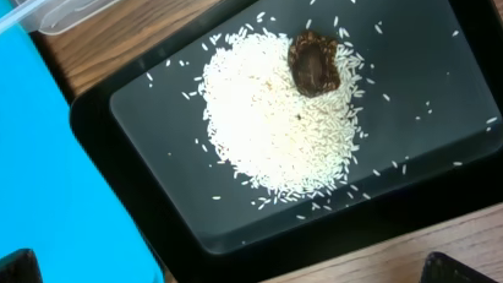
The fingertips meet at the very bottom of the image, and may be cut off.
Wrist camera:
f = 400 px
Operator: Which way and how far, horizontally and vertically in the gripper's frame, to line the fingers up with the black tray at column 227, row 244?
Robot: It's 0.2cm to the left and 16.2cm down.
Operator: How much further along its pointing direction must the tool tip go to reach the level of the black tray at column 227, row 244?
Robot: Around 19.7cm to go.
